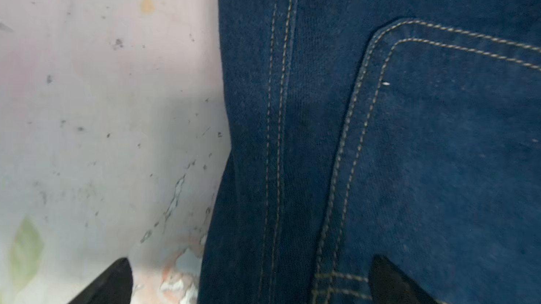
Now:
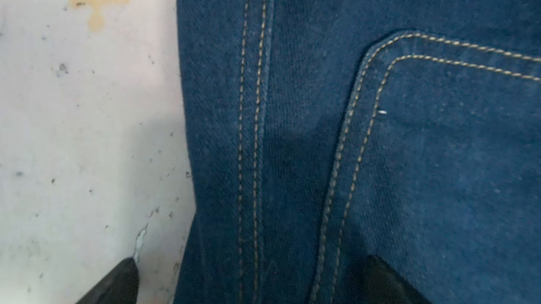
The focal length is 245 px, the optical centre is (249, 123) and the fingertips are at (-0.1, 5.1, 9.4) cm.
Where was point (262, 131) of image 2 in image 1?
[286, 93]
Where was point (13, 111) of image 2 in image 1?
[77, 77]
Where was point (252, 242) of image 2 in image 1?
[274, 187]
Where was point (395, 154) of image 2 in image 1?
[396, 119]
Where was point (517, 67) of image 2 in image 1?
[502, 51]
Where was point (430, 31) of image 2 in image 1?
[428, 18]
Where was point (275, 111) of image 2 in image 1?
[297, 78]
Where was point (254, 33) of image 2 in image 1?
[281, 14]
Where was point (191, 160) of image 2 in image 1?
[229, 114]
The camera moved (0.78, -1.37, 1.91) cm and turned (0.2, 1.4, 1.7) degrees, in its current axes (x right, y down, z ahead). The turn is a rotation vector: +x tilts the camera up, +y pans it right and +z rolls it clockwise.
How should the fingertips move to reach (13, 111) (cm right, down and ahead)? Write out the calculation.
Match in image 1: (77, 77)
Lens distortion: small
Without the rotation = (77, 77) rotated by (-0.2, -1.4, -1.7) degrees = (67, 82)
Parallax in x = 67 - 13 = 54 px
Pixels from centre = 67 - 249 = -182 px
Depth = (focal length * move right - pixels from centre * move ahead) / parallax = (245 * 0.78 - (-182) * 1.91) / 54 = (191.1 - (-347.62)) / 54 = 538.72 / 54 = 10.0 cm
Right of the camera = (x - centre x) * depth / focal length = (13 - 249) * 10.0 / 245 = -9.6 cm
Down from the camera = (y - centre y) * depth / focal length = (111 - 123) * 10.0 / 245 = -0.5 cm
From the fingertips = (right, down, depth) - fingertips = (-9.6, -0.5, 10.0) - (-0.1, 5.1, 9.4) = (-9.5, -5.6, 0.6) cm
If I closed now, would that point be between the fingertips? no
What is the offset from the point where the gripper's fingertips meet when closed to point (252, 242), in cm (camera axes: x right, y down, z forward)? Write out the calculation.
Match in image 1: (274, 187)
Lens distortion: small
Without the rotation = (274, 187) rotated by (-0.2, -1.4, -1.7) degrees = (270, 187)
Parallax in y = 187 - 242 = -55 px
Pixels from centre = 187 - 123 = 64 px
Depth = (focal length * move down - pixels from centre * move ahead) / parallax = (245 * (-1.37) - 64 * 1.91) / (-55) = (-335.65 - 122.24) / (-55) = -457.89 / (-55) = 8.3 cm
Right of the camera: about 0.1 cm
Down from the camera: about 3.7 cm
From the fingertips = (right, down, depth) - fingertips = (0.1, 3.7, 8.3) - (-0.1, 5.1, 9.4) = (0.2, -1.4, -1.1) cm
If I closed now, would that point be between the fingertips? maybe
